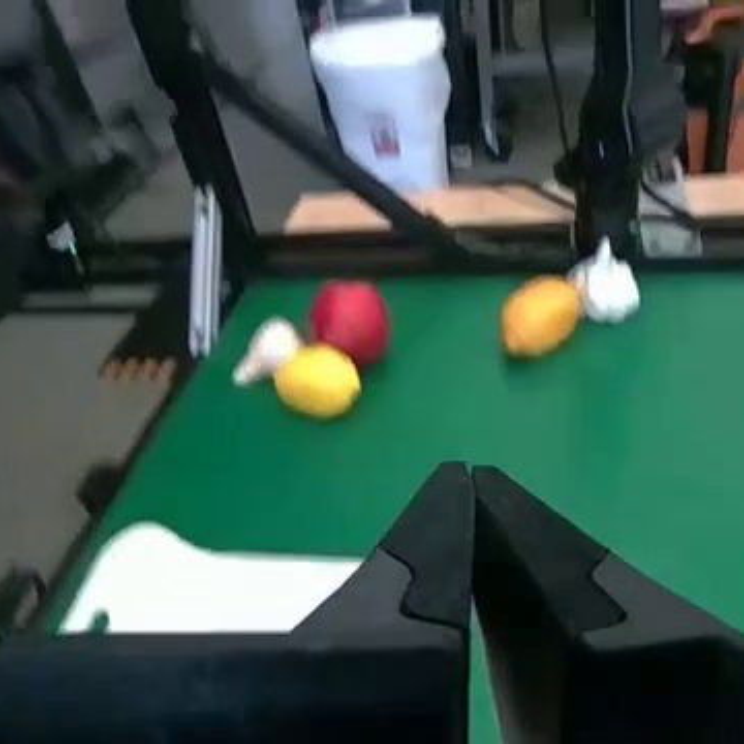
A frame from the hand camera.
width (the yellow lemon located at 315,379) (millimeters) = 57
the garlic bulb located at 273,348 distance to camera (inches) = 22
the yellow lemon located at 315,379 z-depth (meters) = 0.51
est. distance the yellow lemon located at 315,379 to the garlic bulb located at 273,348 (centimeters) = 6
